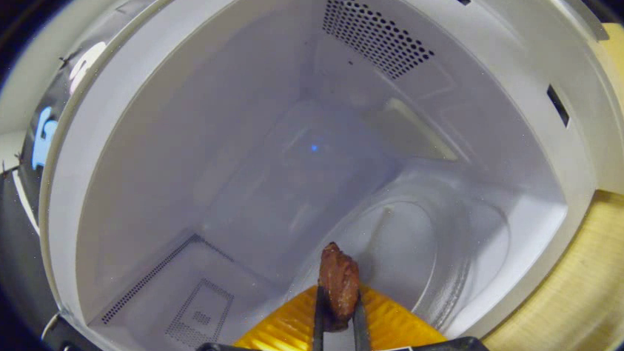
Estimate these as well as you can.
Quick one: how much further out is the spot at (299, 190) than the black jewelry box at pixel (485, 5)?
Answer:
Not in this picture.
Between the spot at (491, 327) and the spot at (431, 346), which is nearer the lens?
Answer:
The spot at (431, 346).
Say which is nearer to the lens: the food or the spot at (286, 213).
Answer:
The food.
I need to know if the spot at (485, 61) is closer than 0.05 meters to the camera.
Answer:
No.
